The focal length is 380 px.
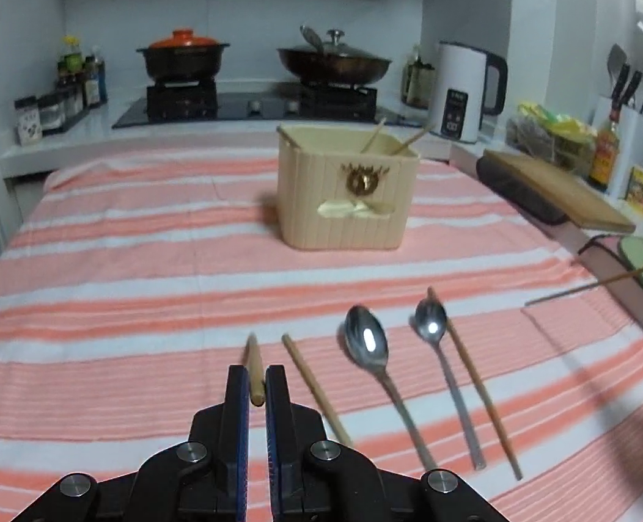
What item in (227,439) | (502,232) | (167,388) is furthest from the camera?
(502,232)

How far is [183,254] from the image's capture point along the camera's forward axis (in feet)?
1.385

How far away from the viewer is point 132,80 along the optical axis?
1056 mm

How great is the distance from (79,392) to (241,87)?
1.153 m

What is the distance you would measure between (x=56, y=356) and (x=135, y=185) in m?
0.382

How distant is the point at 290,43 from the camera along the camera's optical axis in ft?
3.777

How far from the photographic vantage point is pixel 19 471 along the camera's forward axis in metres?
0.171

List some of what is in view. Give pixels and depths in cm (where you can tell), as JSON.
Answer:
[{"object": "white kettle", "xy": [467, 91], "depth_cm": 79.5}, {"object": "wooden chopstick", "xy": [255, 370]}, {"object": "loose chopstick", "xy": [316, 390], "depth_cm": 28.5}, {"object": "cream basket", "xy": [345, 198], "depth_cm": 43.6}, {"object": "stove", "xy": [250, 106], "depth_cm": 82.7}, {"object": "red-lidded pot", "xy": [183, 54], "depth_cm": 78.8}]

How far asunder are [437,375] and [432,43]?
1.293m

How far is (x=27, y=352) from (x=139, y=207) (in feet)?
0.983

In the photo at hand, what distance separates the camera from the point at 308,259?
0.448 m

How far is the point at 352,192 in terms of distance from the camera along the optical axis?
43.3 centimetres

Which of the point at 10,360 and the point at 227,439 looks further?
the point at 10,360

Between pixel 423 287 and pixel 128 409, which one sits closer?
pixel 128 409

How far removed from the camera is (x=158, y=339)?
30.8cm

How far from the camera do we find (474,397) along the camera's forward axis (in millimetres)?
300

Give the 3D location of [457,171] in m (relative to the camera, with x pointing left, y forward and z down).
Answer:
(-0.316, 0.811, -0.204)

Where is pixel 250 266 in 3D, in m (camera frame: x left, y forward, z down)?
(0.079, 0.418, 0.006)
